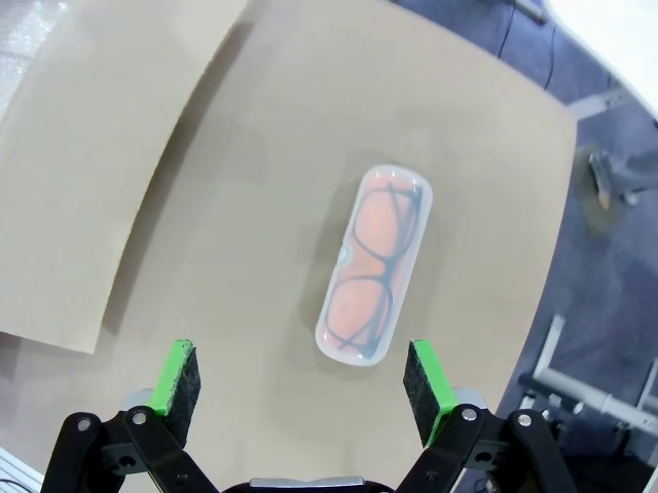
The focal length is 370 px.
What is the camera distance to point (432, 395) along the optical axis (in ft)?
0.357

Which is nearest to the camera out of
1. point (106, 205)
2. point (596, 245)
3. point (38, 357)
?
point (106, 205)

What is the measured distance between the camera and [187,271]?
286 mm

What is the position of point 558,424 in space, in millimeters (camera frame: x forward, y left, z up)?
(1235, -961, -718)

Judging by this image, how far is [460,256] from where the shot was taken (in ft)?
1.054

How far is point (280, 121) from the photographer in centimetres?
29.5

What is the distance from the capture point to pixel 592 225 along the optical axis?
1.362 meters

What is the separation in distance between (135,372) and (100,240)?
0.395 ft

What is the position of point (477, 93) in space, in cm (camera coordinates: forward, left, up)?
(32.4, -14.6, 15.7)

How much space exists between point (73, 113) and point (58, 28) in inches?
2.69

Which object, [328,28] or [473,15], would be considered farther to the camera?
[473,15]

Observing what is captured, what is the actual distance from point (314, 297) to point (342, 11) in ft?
0.875

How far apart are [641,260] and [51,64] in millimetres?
2194

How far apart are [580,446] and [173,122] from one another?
2.085 m

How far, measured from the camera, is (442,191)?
318 mm

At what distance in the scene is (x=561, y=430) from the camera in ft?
3.996

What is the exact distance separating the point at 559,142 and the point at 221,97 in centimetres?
34.8

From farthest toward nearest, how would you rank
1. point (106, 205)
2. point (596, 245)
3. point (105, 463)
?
1. point (596, 245)
2. point (106, 205)
3. point (105, 463)

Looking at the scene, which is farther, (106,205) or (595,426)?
(595,426)

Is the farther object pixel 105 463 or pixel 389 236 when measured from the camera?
pixel 389 236

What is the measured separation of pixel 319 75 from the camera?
299mm

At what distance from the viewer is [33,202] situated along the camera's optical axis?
7.72 inches

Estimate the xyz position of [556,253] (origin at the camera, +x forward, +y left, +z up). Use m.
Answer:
(1.328, -0.929, 0.002)
